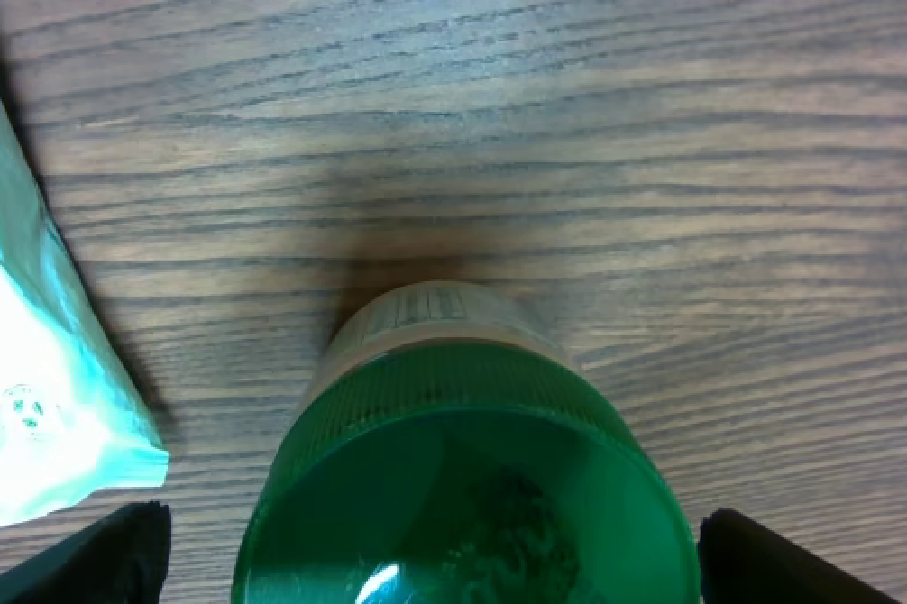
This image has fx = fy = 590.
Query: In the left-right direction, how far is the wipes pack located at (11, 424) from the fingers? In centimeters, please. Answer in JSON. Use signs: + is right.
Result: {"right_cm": -10.2}
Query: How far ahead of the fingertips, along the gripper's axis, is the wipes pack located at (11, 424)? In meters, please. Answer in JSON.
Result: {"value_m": 0.044}
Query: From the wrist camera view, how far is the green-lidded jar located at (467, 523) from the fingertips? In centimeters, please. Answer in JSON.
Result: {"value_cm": 2.1}
